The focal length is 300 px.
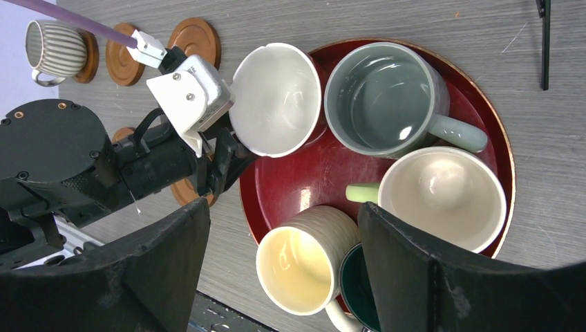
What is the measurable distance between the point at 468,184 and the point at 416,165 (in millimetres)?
42

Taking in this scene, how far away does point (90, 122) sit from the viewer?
188 millimetres

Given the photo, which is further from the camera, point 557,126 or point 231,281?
point 231,281

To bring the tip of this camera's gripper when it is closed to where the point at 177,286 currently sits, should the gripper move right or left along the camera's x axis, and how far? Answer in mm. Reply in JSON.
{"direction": "left", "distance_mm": 37}

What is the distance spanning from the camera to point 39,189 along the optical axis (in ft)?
0.594

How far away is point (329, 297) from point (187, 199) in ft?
0.986

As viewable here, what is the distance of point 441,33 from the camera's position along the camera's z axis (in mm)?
290

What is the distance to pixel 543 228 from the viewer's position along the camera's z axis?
0.863 ft

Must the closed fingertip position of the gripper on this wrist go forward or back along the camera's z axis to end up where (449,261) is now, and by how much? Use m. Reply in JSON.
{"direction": "back", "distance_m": 0.077}

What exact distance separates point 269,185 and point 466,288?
1.156 ft

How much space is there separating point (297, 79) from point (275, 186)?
0.502 ft

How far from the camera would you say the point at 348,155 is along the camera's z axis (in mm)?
347

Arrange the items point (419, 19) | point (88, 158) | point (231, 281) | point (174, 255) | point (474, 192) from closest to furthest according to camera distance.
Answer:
point (174, 255) → point (88, 158) → point (474, 192) → point (419, 19) → point (231, 281)

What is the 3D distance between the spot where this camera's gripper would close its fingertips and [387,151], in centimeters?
12.4

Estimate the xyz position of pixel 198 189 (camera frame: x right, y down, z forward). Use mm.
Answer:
(-93, 20, 306)

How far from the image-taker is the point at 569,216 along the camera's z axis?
25.4 cm

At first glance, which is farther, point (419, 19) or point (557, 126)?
point (419, 19)

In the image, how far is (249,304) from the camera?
44.9cm

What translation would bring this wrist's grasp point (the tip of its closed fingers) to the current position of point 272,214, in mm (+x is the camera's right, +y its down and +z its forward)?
(-20, 43, 259)

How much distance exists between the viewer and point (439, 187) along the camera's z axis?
0.246 m

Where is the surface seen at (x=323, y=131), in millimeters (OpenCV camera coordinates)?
(35, -41, 316)

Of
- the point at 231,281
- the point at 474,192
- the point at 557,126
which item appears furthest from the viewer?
the point at 231,281

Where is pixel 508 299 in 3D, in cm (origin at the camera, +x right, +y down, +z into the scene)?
(3.8, 2.2, 5.1)

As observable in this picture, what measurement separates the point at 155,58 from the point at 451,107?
0.265 meters

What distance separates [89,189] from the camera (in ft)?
0.658

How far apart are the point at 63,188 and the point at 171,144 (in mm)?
97

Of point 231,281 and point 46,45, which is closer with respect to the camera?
point 231,281
